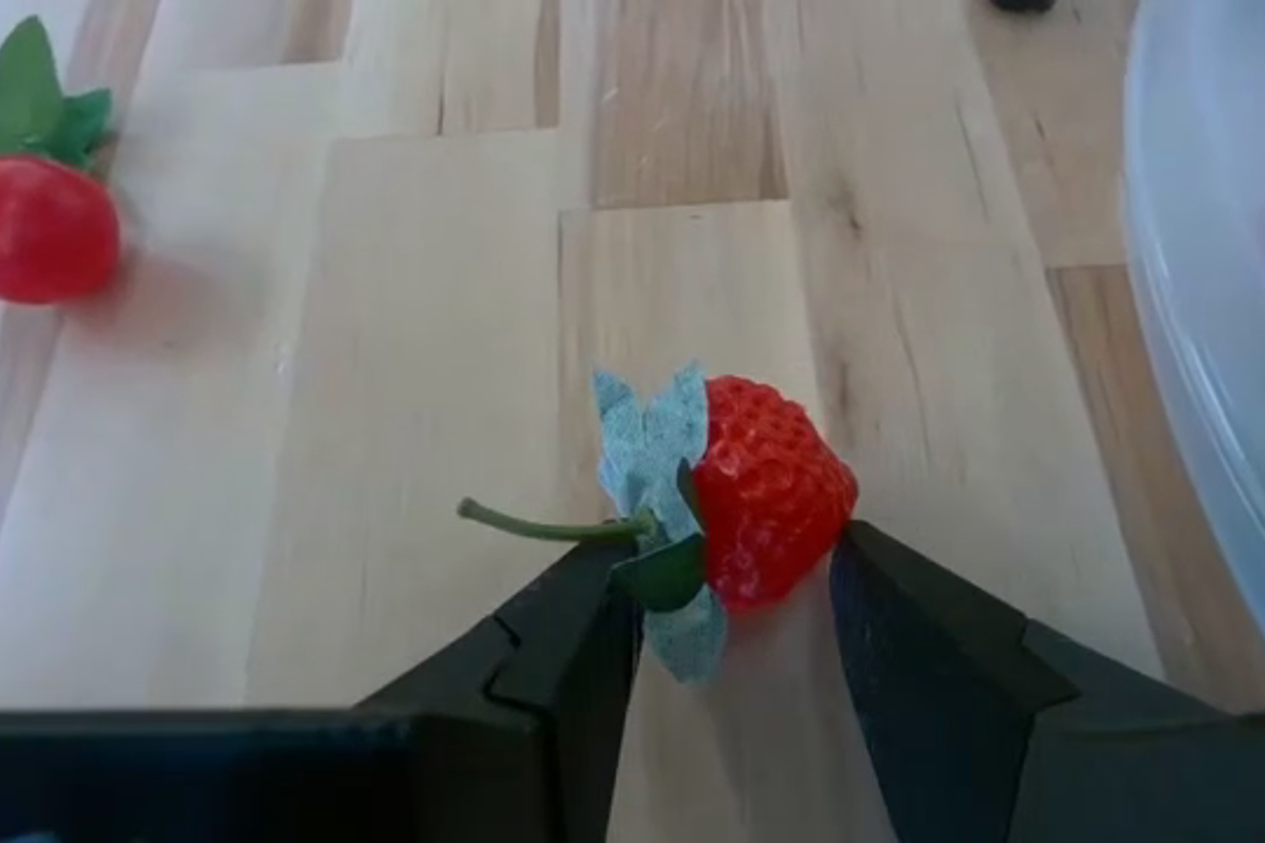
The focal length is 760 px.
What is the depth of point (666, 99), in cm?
15.2
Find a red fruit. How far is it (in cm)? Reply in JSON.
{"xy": [24, 218], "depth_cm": 12.4}
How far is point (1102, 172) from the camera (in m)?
0.14
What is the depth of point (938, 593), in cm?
8.1
